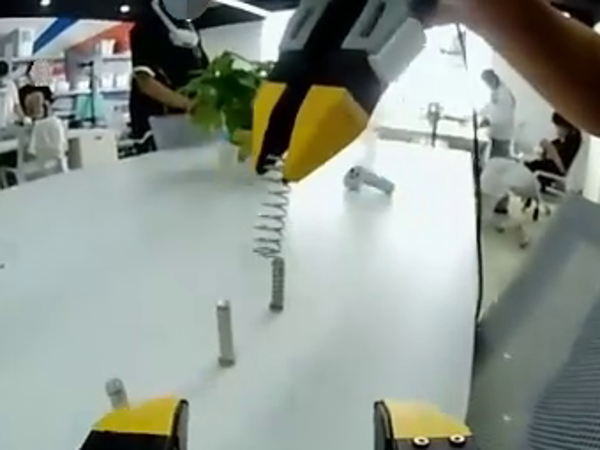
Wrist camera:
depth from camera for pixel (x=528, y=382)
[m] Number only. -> 0.233
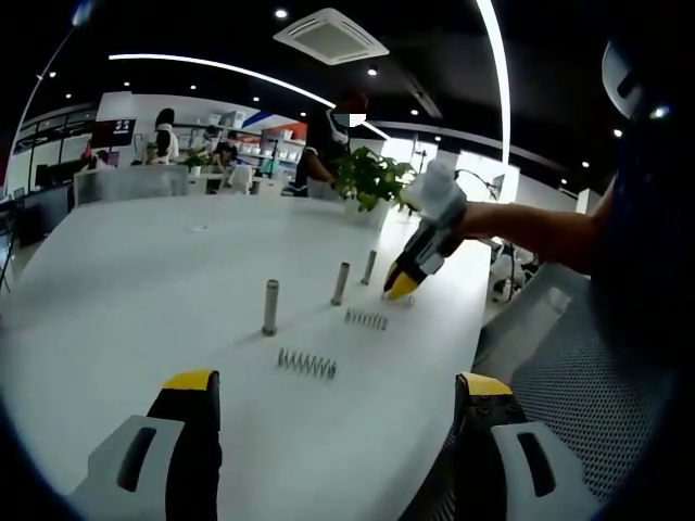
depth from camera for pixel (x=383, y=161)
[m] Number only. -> 0.848
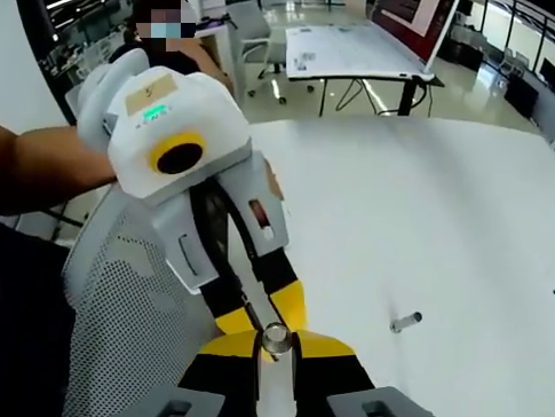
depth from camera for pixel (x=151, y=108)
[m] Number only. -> 0.084
